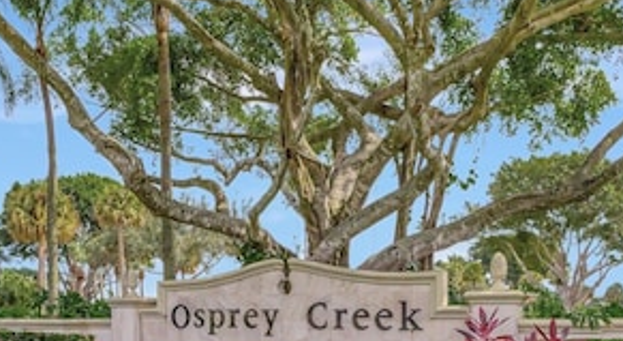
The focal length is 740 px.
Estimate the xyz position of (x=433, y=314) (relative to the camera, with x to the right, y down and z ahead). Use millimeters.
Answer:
(1588, 1886, 9746)

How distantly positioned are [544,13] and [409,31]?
217 cm

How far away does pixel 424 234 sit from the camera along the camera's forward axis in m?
12.3

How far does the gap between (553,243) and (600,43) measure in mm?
16037

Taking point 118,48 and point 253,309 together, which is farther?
point 118,48

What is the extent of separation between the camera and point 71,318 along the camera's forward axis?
11787 mm

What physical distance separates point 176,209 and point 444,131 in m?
5.42

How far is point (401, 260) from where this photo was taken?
12.0 m

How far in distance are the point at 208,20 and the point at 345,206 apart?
5.70 m

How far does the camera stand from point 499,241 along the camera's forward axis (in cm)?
2833

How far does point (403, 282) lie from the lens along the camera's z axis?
9.88m

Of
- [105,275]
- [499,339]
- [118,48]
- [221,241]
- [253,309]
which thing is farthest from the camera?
[105,275]

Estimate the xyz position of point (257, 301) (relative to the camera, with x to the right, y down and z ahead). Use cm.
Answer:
(-77, 185, 1041)

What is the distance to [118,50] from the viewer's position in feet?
51.9

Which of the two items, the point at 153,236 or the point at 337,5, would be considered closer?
the point at 337,5

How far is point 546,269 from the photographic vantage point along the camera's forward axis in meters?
29.0

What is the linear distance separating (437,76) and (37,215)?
80.9 feet

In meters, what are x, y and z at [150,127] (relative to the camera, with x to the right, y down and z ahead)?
(-3.69, -0.97, 16.79)

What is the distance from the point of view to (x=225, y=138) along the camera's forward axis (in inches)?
733

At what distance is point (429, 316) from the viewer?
977cm

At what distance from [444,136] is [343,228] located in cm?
366

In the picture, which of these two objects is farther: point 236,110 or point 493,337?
point 236,110

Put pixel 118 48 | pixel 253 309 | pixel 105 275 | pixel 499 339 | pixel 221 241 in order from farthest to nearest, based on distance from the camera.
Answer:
pixel 105 275 > pixel 221 241 > pixel 118 48 > pixel 253 309 > pixel 499 339
